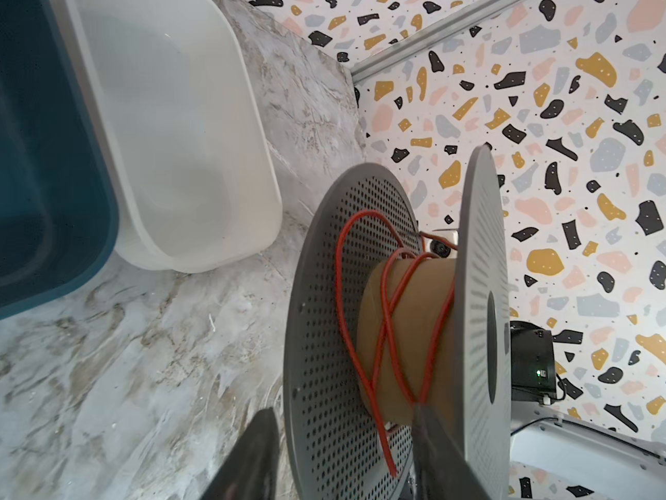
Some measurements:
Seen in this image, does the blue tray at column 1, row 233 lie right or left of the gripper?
Left.
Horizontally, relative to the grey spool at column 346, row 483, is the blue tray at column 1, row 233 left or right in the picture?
Left.
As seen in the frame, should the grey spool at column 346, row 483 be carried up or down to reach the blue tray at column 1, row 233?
Up.
